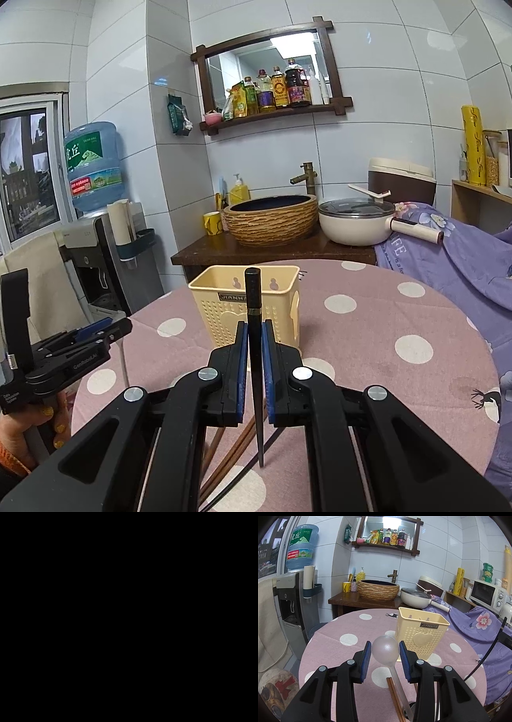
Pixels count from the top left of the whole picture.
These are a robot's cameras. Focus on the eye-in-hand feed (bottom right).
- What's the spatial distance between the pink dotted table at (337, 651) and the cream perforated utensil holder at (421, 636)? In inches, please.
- Roughly 10.2 inches in a straight line.
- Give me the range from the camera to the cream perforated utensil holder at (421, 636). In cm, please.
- The depth is 23.7 centimeters.
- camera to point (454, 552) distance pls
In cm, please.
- It's 85.0 centimeters away.
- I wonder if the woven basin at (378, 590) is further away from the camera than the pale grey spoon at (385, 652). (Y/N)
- Y
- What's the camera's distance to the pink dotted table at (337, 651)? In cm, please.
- I'd estimate 28.0 centimeters.
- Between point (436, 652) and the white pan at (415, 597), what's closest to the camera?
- That's point (436, 652).
